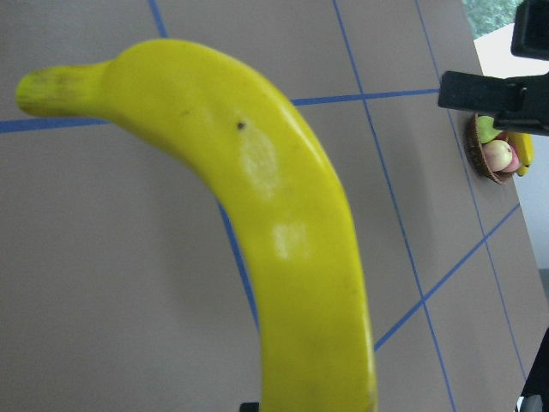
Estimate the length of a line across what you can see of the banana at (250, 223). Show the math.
Physical size ≈ 12.7 cm
Edge pixels: (118, 57), (376, 382)
Apparent size = √((376 - 118)² + (382 - 57)²) = 415 px
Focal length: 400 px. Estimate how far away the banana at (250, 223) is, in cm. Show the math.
Distance from the camera = focal length · physical size / apparent size = 400 · 12.7 / 415 = 12.2 cm
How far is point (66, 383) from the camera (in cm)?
32.9
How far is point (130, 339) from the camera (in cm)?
37.1
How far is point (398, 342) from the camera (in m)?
0.685
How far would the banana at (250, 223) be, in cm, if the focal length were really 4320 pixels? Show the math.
Distance from the camera = focal length · physical size / apparent size = 4320 · 12.7 / 415 = 132.2 cm
